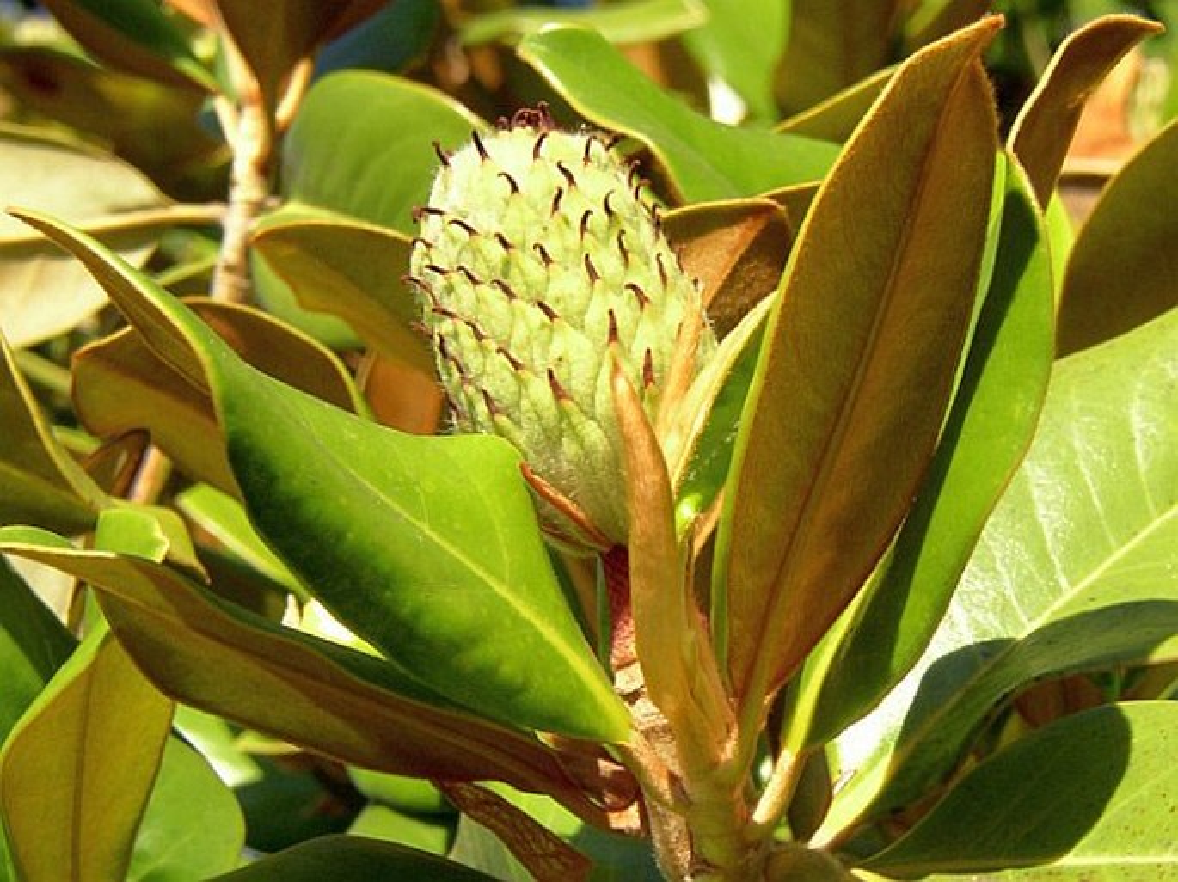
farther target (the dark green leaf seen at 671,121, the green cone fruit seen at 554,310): The dark green leaf
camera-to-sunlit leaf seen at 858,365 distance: 20 in
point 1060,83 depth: 22 in
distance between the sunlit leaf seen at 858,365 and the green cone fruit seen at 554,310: 2 in
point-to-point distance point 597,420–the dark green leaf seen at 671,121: 7 in
